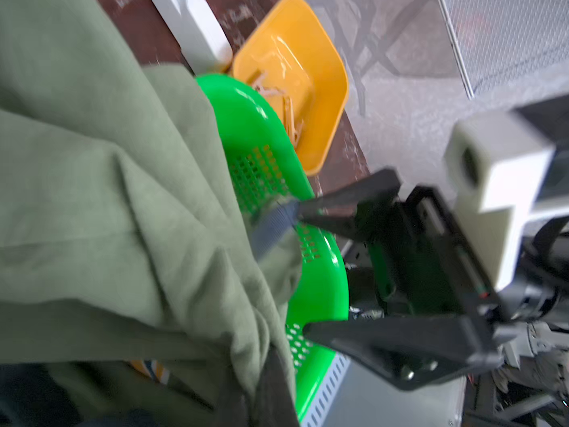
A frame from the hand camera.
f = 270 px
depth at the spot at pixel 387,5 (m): 0.52
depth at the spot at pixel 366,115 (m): 0.64
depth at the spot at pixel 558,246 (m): 0.19
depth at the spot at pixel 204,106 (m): 0.12
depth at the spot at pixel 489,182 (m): 0.12
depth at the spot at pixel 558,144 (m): 0.11
